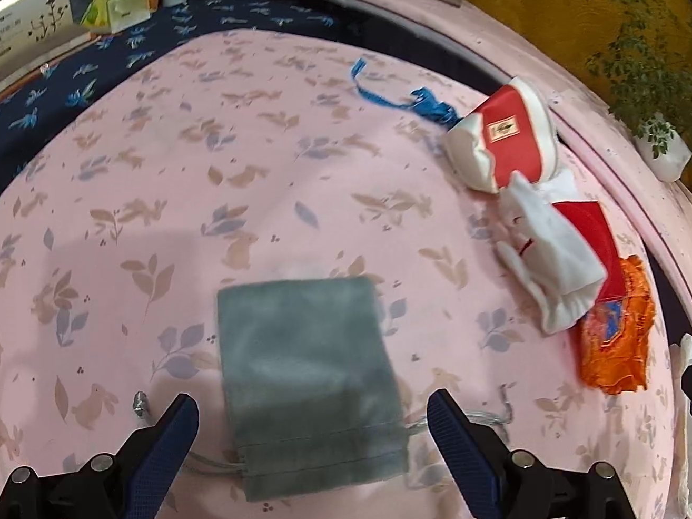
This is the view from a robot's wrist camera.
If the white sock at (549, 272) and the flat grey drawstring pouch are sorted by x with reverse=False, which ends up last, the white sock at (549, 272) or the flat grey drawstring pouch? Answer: The white sock
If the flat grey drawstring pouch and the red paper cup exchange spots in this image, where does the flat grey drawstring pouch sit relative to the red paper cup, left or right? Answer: Right
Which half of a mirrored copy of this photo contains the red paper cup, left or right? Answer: Left
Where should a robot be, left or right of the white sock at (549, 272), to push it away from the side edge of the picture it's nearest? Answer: Right
